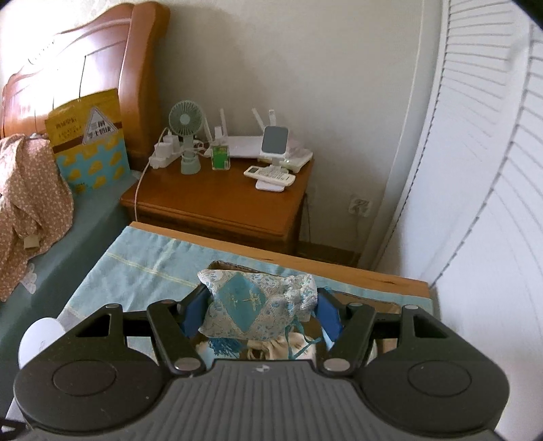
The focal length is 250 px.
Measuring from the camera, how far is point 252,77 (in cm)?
69.2

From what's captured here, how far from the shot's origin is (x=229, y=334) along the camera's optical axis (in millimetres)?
123

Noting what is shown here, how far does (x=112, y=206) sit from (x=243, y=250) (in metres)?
0.469

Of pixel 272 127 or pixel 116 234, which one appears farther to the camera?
pixel 116 234

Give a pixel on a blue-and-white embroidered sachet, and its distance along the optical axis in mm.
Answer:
(255,305), 123 mm

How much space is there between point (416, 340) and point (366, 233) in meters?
0.960

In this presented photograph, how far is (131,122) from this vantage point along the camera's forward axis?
66.7 centimetres

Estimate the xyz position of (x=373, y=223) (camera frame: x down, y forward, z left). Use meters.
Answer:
(-0.036, 0.898, -0.417)

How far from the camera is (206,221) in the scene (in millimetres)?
559

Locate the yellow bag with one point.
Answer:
(88, 136)

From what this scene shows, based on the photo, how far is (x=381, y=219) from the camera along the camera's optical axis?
34.15 inches

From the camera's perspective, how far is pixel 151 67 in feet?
2.011

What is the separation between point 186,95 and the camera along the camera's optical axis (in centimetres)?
78.1

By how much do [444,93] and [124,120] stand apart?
0.930 metres

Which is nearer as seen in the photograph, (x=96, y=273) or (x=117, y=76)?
(x=96, y=273)

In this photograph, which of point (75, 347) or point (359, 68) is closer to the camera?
point (75, 347)

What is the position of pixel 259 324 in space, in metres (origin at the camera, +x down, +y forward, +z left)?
(0.047, 0.124, 0.002)

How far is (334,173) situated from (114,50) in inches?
35.25

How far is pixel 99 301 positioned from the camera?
32.2cm
